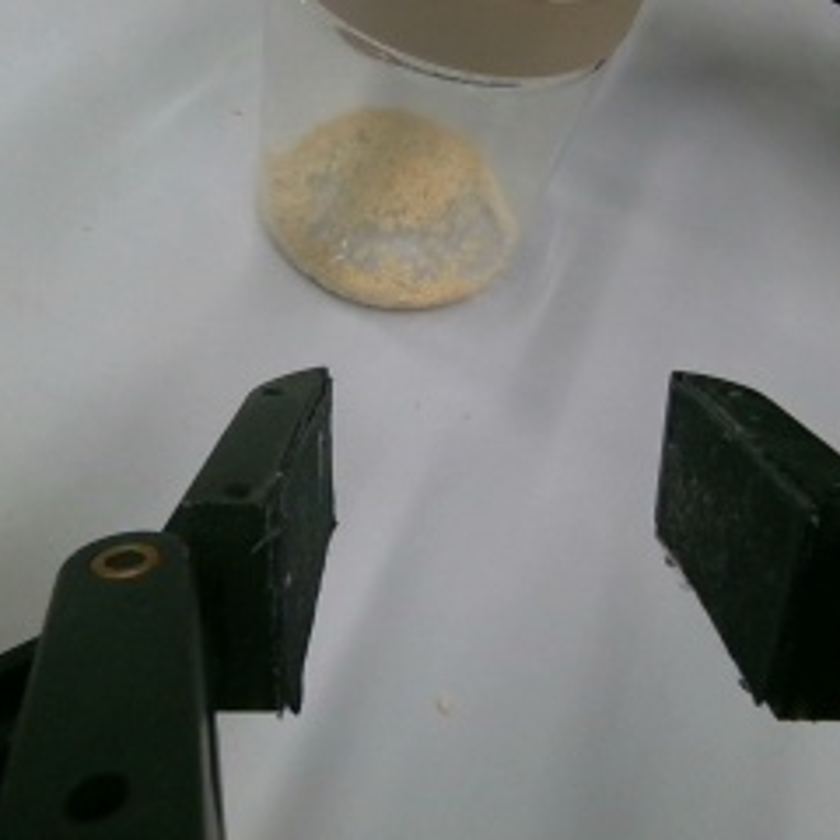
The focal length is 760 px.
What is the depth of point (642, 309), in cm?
23.4
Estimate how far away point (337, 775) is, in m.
0.154
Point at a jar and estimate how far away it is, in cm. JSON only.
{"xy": [425, 92], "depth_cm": 14.8}
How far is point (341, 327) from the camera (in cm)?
20.6
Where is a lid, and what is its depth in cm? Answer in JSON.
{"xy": [509, 40], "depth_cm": 14.2}
